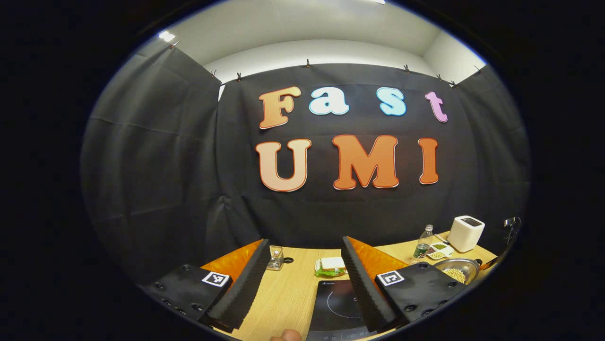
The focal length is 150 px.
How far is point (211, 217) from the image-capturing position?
0.701m

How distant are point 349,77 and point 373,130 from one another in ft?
1.483

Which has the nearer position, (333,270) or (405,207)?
(333,270)

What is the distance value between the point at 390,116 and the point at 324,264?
0.929 m

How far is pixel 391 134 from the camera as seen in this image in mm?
719

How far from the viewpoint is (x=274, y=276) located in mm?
475

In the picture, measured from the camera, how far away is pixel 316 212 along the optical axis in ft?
2.620

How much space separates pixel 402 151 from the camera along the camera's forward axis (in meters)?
0.708

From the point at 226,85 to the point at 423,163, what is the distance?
1495 mm

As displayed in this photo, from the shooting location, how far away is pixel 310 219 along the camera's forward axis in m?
0.807

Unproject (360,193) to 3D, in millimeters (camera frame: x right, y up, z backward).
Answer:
(308, -126, -754)

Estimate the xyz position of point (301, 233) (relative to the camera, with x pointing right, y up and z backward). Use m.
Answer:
(-0.008, -0.398, -0.820)

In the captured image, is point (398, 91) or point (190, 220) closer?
point (190, 220)

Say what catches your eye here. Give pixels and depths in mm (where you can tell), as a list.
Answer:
- bottle [423, 242]
- divided dish [440, 251]
- pot [457, 270]
- white appliance [465, 232]
- induction cooktop [338, 307]
- sandwich [331, 266]: 489 mm

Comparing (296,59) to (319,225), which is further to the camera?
(296,59)

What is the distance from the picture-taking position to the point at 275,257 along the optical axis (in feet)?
1.760

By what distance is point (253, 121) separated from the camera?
87.7 cm

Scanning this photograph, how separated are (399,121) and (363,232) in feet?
2.495
